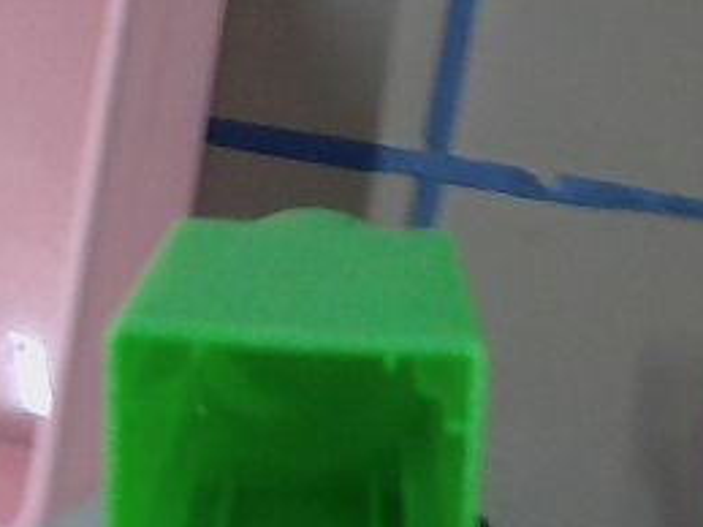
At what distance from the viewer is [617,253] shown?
412 mm

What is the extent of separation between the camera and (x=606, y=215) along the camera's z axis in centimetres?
41.4

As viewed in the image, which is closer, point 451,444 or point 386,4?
point 451,444

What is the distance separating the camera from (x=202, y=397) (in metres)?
0.142

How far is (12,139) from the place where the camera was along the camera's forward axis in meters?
0.460

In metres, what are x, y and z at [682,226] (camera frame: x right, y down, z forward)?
(0.106, -0.012, 0.408)

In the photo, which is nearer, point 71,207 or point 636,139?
point 636,139

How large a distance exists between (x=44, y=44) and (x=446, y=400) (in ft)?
1.201

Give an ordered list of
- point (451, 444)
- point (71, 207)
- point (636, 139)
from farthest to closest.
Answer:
1. point (71, 207)
2. point (636, 139)
3. point (451, 444)

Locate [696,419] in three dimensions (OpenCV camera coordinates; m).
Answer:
(0.107, 0.048, 0.405)

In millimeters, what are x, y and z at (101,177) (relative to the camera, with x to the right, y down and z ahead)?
(-70, -24, 352)

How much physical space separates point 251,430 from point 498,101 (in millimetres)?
290

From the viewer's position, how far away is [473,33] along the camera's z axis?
16.78 inches

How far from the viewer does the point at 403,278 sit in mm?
144

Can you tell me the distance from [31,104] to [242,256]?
33.2 cm

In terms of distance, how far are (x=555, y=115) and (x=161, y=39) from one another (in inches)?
5.20

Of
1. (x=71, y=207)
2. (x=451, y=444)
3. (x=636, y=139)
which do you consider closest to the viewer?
(x=451, y=444)

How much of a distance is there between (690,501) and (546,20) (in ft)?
0.525

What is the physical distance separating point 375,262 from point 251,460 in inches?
1.09

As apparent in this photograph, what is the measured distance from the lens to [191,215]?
444 millimetres

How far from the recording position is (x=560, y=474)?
413mm

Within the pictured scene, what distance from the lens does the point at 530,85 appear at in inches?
16.56
